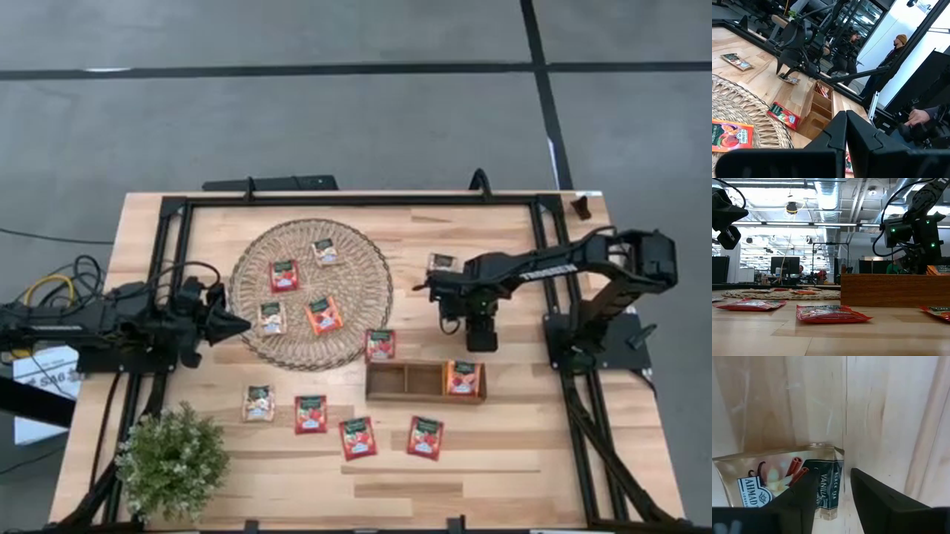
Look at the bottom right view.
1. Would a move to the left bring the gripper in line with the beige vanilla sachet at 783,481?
yes
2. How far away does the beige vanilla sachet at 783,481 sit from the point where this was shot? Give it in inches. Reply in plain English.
Close to 3 in.
